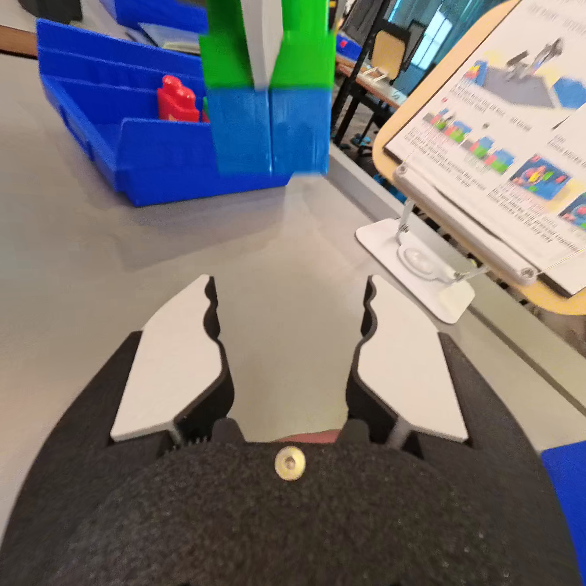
1. Could you check which is nearer to the camera, point 376,176 or point 516,35?
Point 516,35.
2. Calculate the distance from point 454,52 to point 250,61.
372 mm.
3. Is point 32,451 at a shallower depth than point 22,357? Write 1 for yes and 0 for no.
1
4. What is the distance between the camera and point 454,52?
317 mm.
5. Guess how far point 164,22 is from the lens.
607 mm.
6. How far do you reckon point 32,451 is from point 164,22?
905 mm.
7. What depth does the camera see point 250,61 at?
109 mm.
